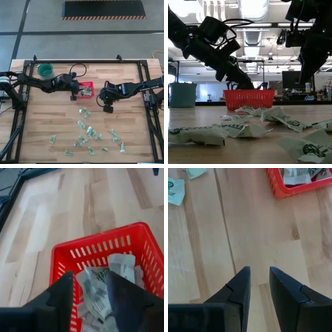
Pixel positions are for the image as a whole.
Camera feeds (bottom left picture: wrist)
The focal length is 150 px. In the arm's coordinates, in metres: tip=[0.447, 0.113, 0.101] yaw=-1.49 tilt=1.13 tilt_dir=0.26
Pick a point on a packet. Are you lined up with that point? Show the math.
Packet: at (94, 293)
Where the gripper would land if lowered vertically: (107, 306)
Offset right in the image ≈ -0.010 m
Offset up in the image ≈ 0.014 m
Image right, in the arm's axes = (cos(yaw), sin(yaw)) = (cos(-1.49), sin(-1.49)) = (0.081, -0.997)
Image up, in the arm's axes = (-sin(yaw), cos(yaw)) = (0.997, 0.081)
Move = offset right × image right + offset up × image up = -0.010 × (0.081, -0.997) + 0.014 × (0.997, 0.081) = (0.013, 0.011) m
Target = tip + move = (0.447, 0.113) + (0.013, 0.011) = (0.460, 0.124) m
Length of the move = √(0.013² + 0.011²) = 0.017 m
Lined up (within 0.02 m)? 0.017 < 0.02, so yes
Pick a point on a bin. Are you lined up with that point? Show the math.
Bin: at (157, 263)
Where the gripper would land if lowered vertically: (107, 306)
Offset right in the image ≈ 0.055 m
Offset up in the image ≈ 0.023 m
Image right, in the arm's axes = (cos(yaw), sin(yaw)) = (cos(-1.49), sin(-1.49)) = (0.081, -0.997)
Image up, in the arm's axes = (-sin(yaw), cos(yaw)) = (0.997, 0.081)
Move = offset right × image right + offset up × image up = 0.055 × (0.081, -0.997) + 0.023 × (0.997, 0.081) = (0.027, -0.053) m
Target = tip + move = (0.447, 0.113) + (0.027, -0.053) = (0.474, 0.060) m
Length of the move = √(0.027² + (-0.053)²) = 0.059 m
Lined up (within 0.02 m)? 0.059 ≥ 0.02, so no
